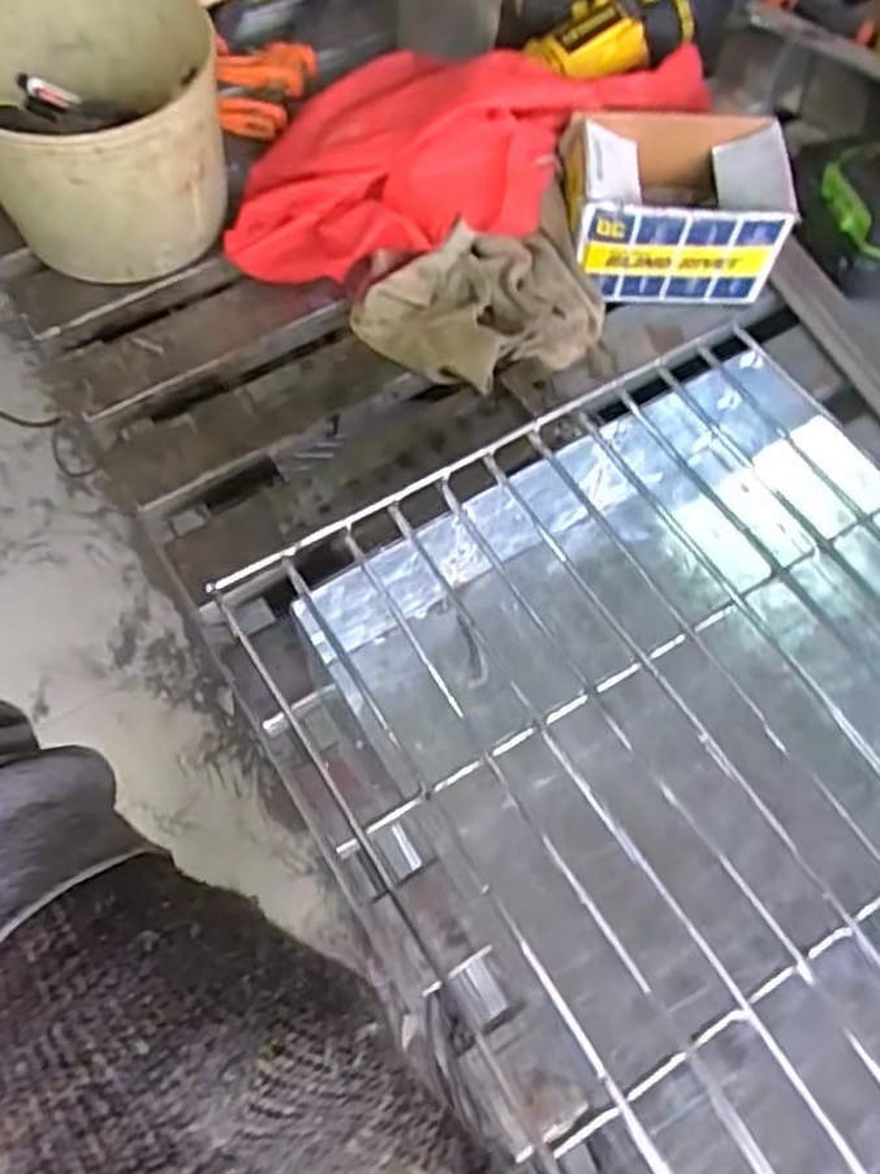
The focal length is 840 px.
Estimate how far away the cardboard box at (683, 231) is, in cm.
54.4
